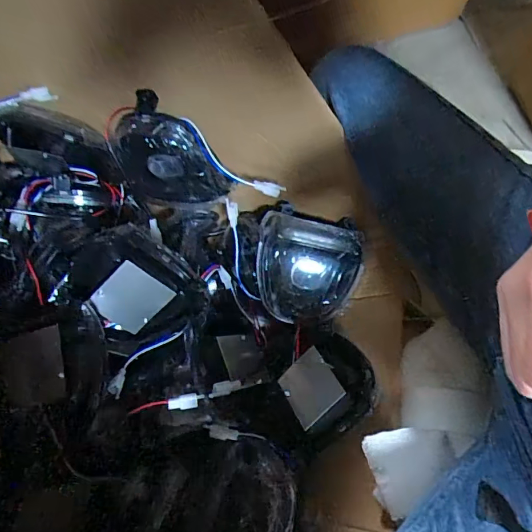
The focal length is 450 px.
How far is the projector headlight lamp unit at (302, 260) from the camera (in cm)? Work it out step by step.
Edge pixels: (292, 213), (292, 324)
True size: about 14.3 cm
Size in pixels = 324 - 213 = 111 px
Depth = focal length * true size / size in pixels = 450 * 14.3 / 111 = 58.0 cm
